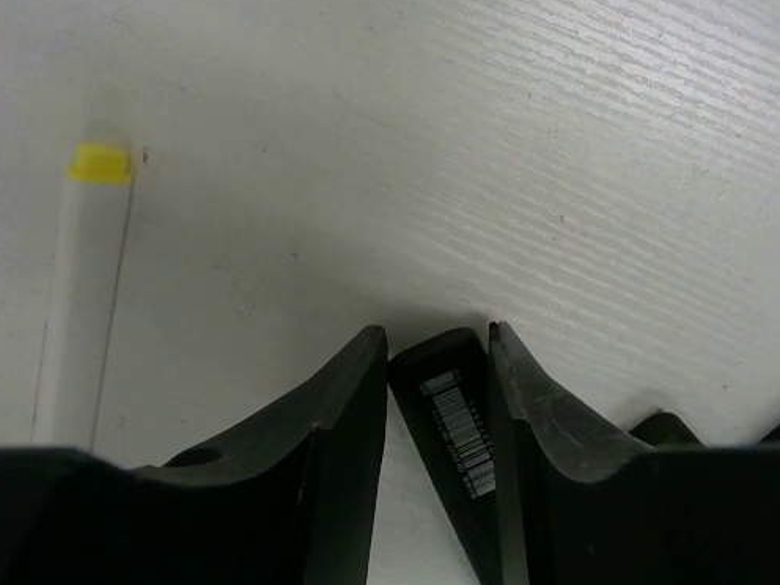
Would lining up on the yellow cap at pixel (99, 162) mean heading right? No.
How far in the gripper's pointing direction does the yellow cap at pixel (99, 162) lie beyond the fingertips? 0.8 inches.
